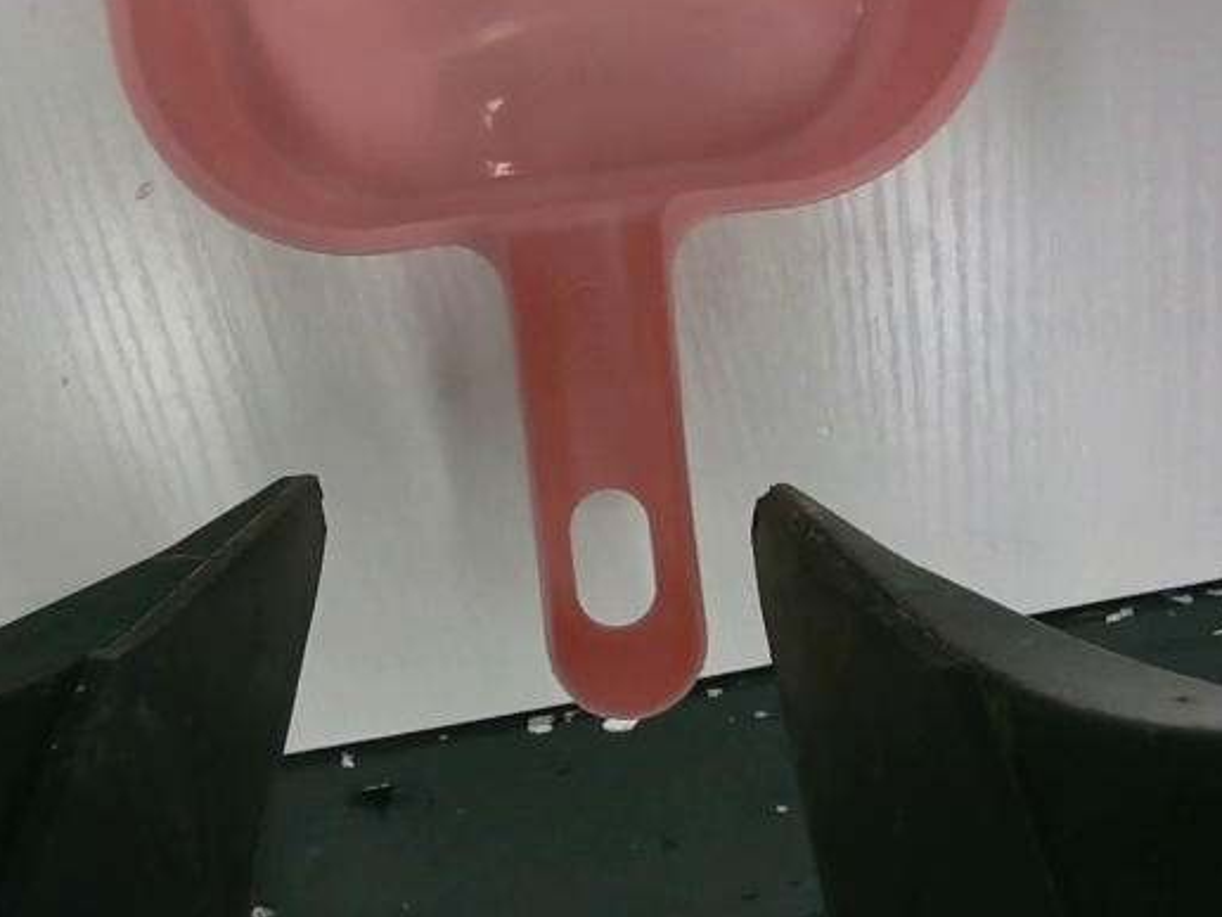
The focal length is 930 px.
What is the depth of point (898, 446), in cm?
18.6
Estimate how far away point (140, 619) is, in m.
0.089
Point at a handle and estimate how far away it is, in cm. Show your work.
Location: (590, 283)
Endpoints: (579, 226), (645, 716)
Size in the image = sqrt((645 - 579)^2 + (716 - 226)^2) = 494 px
True size ≈ 7.7 cm
Depth = focal length * true size / size in the image = 930 * 7.7 / 494 = 14.5 cm
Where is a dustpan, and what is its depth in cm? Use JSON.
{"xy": [543, 46], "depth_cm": 16.7}
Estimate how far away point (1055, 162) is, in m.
0.171
